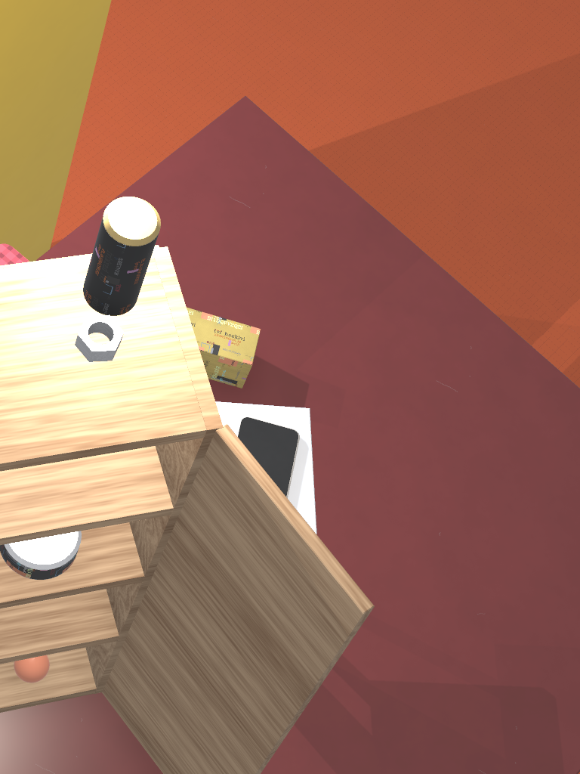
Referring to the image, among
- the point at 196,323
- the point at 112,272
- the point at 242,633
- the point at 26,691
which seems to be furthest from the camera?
the point at 196,323

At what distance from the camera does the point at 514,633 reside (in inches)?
107.82

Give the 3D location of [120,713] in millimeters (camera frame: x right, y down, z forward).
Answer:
(-206, 398, 2549)

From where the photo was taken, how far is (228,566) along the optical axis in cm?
209.3

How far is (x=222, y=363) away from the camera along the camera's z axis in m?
2.775

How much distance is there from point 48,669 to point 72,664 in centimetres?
4.5

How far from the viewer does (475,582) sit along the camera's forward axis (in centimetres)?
276.2

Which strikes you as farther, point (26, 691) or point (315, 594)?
point (26, 691)

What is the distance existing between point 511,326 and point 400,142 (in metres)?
0.442

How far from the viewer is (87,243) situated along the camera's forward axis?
2875 mm

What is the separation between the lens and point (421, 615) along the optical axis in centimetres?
272.0

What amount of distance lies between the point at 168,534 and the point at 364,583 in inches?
23.91

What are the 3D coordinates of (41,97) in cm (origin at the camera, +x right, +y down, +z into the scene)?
(-38.3, -44.4, 321.8)

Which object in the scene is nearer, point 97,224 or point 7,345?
point 7,345

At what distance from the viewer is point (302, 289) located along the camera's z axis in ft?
9.582

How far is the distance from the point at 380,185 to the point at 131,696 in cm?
174.8

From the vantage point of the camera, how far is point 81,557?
2251 millimetres

